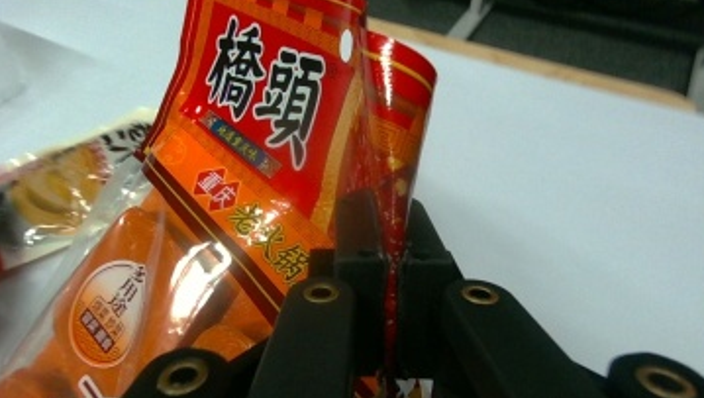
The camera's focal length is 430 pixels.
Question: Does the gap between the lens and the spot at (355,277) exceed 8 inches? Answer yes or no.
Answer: No

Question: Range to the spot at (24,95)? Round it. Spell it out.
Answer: Thirteen inches

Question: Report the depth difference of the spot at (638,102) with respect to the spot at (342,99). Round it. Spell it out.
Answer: Eight inches

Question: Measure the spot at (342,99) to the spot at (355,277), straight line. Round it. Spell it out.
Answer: Two inches

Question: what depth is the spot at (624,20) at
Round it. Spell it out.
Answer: Sixty-three inches

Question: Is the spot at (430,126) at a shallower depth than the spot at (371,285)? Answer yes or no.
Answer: No

